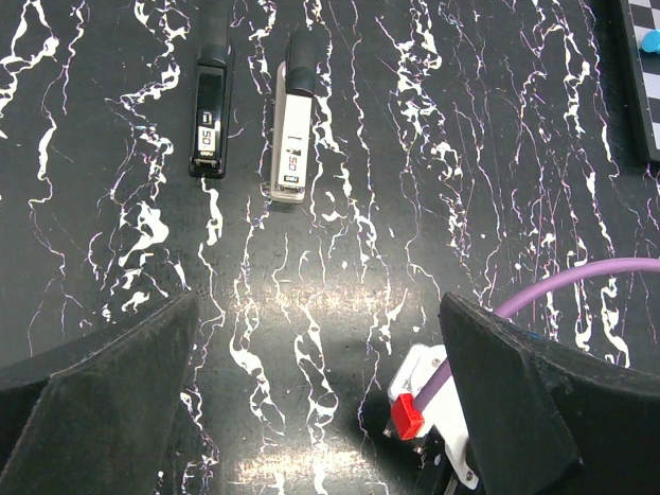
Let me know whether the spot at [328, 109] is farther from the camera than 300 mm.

Yep.

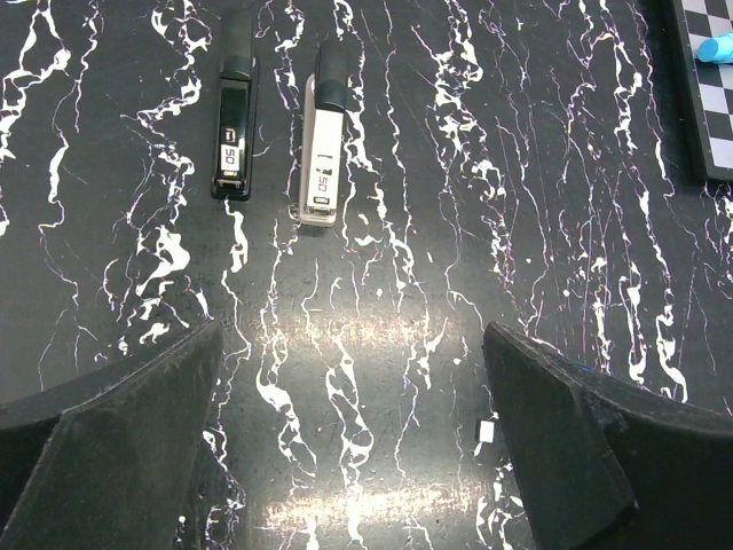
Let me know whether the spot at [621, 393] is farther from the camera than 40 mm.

Yep.

